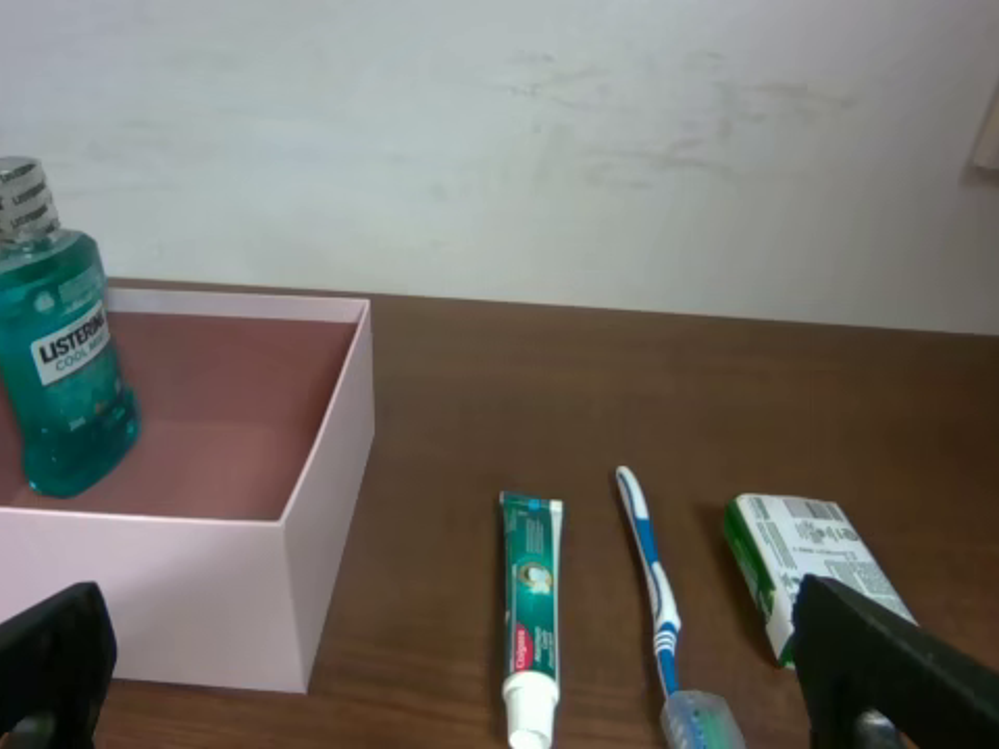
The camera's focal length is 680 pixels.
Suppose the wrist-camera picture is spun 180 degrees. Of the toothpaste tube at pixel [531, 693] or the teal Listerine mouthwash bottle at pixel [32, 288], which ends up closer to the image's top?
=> The toothpaste tube
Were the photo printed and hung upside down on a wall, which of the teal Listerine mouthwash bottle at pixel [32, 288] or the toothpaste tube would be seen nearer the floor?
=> The teal Listerine mouthwash bottle
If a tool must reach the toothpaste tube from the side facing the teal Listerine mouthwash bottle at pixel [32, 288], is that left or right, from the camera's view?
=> Left
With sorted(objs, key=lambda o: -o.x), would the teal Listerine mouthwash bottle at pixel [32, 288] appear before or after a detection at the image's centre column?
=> After
